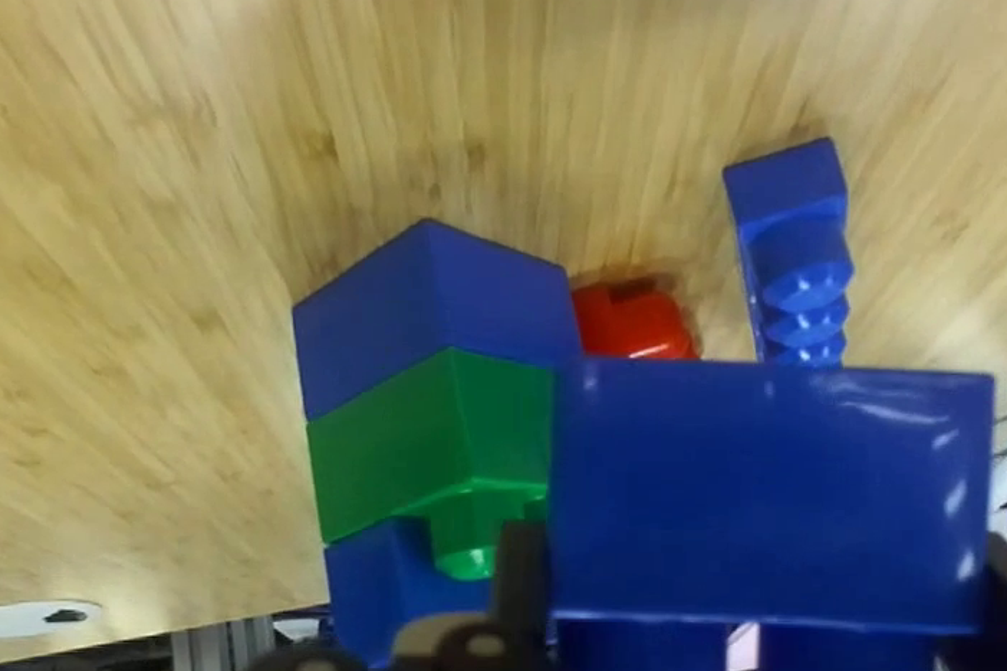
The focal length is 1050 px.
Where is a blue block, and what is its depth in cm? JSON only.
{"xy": [444, 293], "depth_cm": 28.6}
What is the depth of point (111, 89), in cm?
21.6
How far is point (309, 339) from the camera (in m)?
0.317
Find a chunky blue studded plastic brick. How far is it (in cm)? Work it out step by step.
Pixel: (770, 490)
Opposite edges: (551, 485), (987, 505)
Size in the image = √((987 − 551)² + (505 − 485)²) = 436 px
Real size ≈ 6.0 cm
Distance = focal length × real size / size in the image = 1050 × 6.0 / 436 = 14.4 cm
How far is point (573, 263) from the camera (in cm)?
33.4
